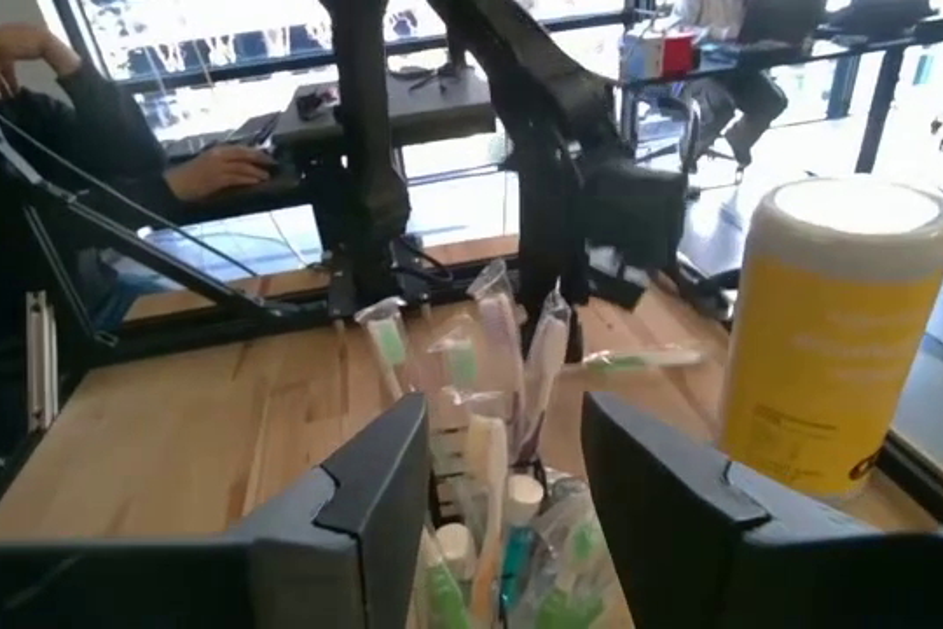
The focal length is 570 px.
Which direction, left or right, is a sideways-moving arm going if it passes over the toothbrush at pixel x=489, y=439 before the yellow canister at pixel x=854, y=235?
Right

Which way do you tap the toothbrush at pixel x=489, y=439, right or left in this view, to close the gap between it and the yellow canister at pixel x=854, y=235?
Right

